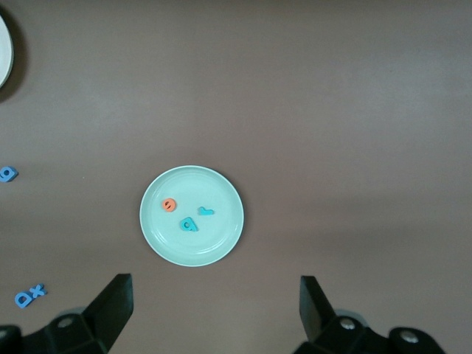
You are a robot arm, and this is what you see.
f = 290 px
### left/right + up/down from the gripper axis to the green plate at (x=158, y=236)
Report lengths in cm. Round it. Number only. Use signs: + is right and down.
[-14, 10]

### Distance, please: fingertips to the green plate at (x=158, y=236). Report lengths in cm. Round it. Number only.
43

